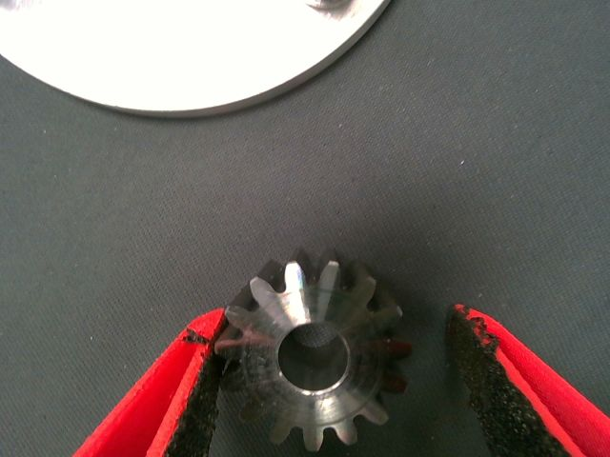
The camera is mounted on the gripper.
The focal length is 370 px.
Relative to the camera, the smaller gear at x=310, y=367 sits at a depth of 84mm.
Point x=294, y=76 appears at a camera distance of 94mm.
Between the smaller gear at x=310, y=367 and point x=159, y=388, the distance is 33mm.
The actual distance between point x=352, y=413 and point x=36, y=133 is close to 112mm.
